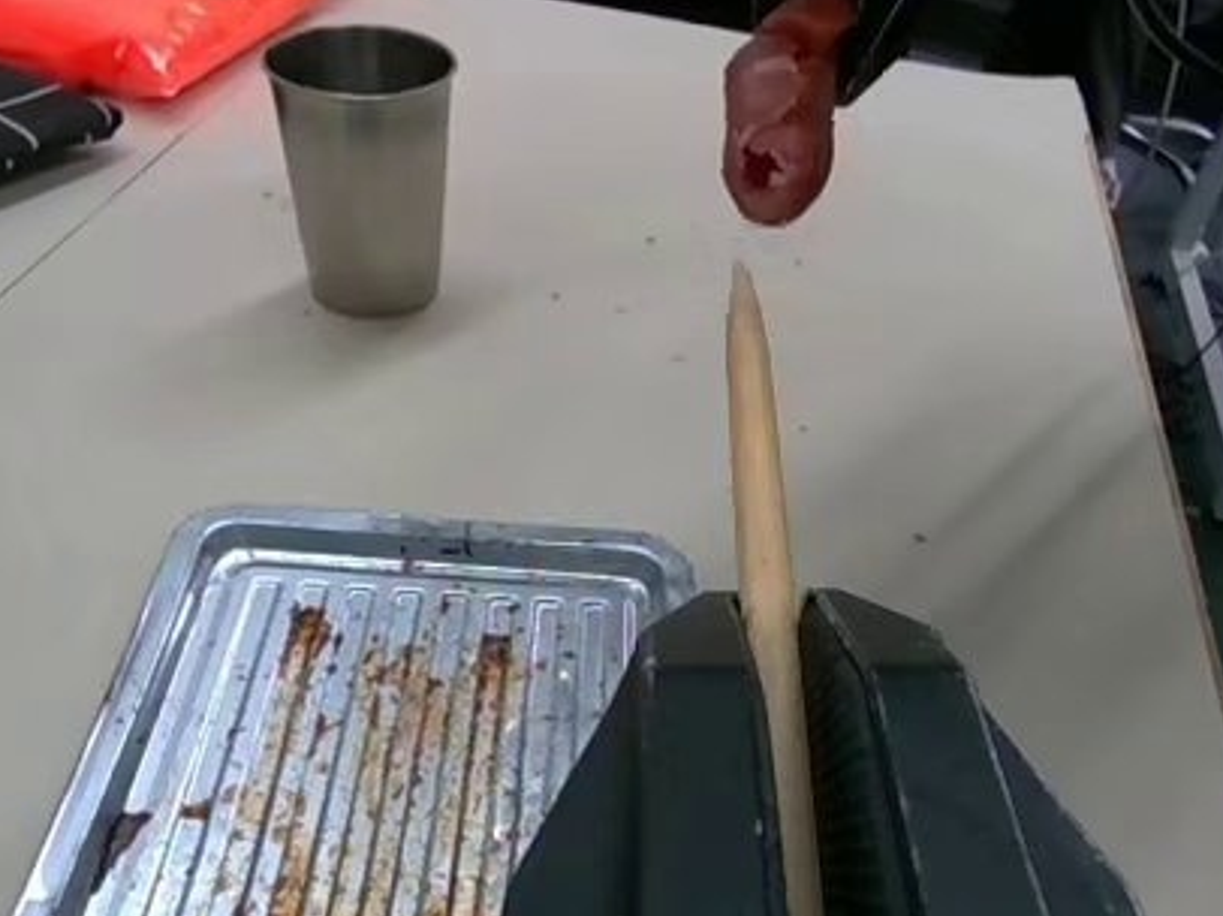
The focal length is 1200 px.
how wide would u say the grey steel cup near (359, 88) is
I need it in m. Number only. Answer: 0.051
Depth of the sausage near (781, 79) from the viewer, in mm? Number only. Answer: 177
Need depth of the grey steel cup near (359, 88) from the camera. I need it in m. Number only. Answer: 0.414
